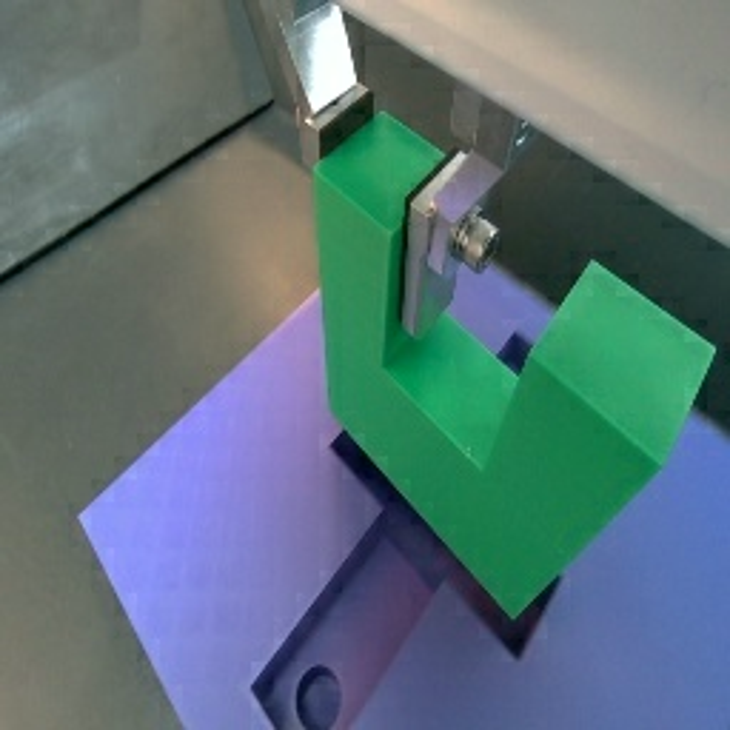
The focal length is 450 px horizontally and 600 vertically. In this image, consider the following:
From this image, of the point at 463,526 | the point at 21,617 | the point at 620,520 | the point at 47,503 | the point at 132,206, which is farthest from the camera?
the point at 132,206

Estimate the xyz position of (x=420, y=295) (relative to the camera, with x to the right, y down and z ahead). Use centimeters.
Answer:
(1.9, -1.6, 13.3)

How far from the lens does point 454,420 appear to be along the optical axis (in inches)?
5.76

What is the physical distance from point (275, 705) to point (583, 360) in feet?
0.51

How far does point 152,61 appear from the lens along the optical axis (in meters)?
0.40

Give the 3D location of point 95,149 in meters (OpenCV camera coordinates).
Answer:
(-0.225, -0.139, 0.379)

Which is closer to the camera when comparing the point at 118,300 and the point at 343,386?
the point at 343,386

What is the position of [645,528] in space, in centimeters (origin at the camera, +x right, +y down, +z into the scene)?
(12.4, 5.3, 19.0)

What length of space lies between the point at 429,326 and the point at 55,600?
226 millimetres

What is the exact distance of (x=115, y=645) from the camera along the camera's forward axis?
0.22 meters

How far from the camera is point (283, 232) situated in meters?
0.37

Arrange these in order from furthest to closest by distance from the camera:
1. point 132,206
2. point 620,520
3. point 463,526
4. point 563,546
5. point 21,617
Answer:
point 132,206, point 21,617, point 620,520, point 463,526, point 563,546

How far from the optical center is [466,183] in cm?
11.3

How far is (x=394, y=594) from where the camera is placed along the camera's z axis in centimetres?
19.8

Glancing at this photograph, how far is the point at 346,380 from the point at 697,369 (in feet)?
0.37

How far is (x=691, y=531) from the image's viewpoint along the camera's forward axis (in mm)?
189

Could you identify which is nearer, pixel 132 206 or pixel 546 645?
pixel 546 645

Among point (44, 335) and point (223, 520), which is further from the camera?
point (44, 335)

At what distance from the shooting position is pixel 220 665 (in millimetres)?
168

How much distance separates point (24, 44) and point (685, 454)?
0.50 metres

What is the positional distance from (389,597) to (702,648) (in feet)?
0.40

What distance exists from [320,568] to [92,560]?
0.14 meters

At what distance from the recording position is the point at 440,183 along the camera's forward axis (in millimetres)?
118
